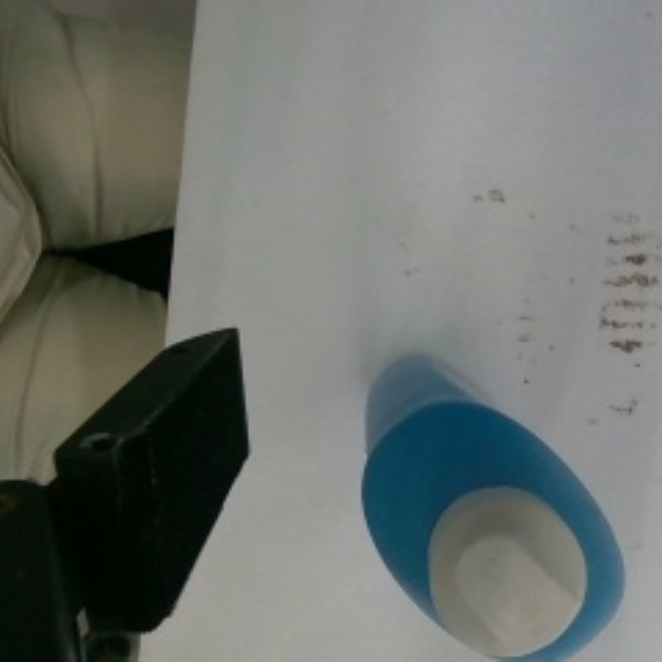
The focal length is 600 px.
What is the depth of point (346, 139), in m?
0.310
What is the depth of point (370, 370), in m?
0.311
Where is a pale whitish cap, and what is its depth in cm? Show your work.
Position in the image: (508, 566)
Edge pixels: (431, 572), (586, 572)
Size in the image = 586 − 431 = 155 px
Real size ≈ 3.2 cm
Distance = focal length × real size / size in the image = 600 × 3.2 / 155 = 12.4 cm
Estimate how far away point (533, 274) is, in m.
0.312
